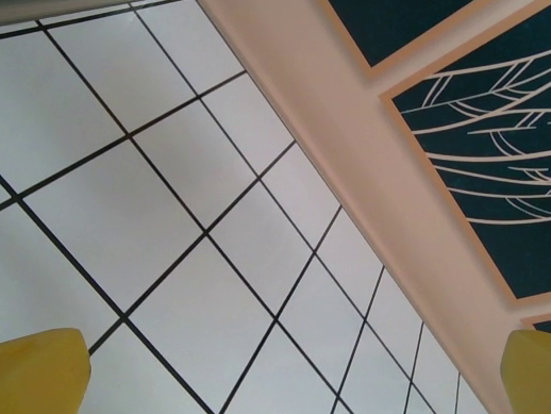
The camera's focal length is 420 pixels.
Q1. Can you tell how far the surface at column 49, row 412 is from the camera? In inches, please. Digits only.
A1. 3.3

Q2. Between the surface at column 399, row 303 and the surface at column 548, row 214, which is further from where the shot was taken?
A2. surface at column 399, row 303

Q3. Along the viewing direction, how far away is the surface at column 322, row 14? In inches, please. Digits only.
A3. 18.0

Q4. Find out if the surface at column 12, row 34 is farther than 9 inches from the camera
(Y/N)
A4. Y.

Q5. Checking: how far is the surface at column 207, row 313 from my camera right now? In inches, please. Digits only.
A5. 12.9

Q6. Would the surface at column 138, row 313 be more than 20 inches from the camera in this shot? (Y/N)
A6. N.

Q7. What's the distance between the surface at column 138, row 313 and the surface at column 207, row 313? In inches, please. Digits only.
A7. 2.2

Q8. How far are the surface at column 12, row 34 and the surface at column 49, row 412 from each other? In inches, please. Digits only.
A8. 12.0

